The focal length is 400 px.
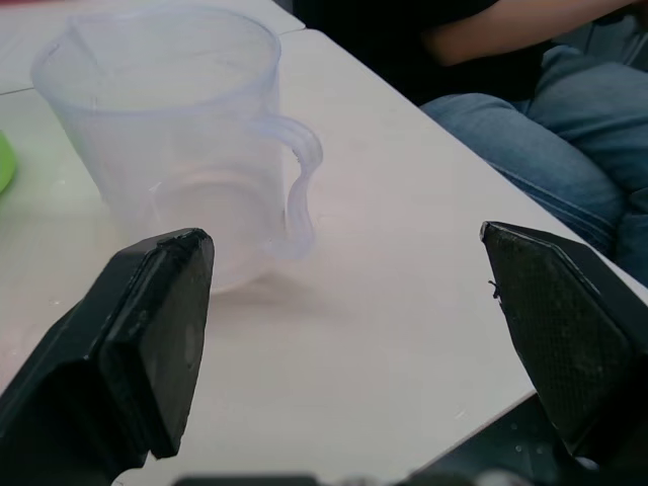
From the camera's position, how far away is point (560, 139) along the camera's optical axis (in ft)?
1.869

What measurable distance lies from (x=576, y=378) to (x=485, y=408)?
0.348 feet

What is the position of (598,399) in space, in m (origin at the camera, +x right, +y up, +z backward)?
(0.043, -0.025, -0.061)

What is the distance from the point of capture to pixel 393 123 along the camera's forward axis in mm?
309

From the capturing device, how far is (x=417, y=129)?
0.997ft

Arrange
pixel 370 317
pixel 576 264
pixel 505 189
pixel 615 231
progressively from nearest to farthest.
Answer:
1. pixel 576 264
2. pixel 370 317
3. pixel 505 189
4. pixel 615 231

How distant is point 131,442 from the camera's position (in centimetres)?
6.2

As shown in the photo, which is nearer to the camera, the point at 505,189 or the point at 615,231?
the point at 505,189

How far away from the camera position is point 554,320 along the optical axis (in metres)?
0.070

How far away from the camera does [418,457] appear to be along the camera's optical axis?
147 mm

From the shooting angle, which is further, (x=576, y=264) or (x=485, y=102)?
(x=485, y=102)

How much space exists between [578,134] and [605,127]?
34 millimetres

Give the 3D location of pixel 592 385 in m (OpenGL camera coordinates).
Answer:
(0.042, -0.023, -0.062)

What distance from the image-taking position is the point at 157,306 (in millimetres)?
62

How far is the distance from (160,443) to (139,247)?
0.114ft

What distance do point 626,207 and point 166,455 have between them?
2.005 feet

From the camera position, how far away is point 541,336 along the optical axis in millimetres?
74

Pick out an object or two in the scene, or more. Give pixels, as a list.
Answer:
- cup [171, 132]
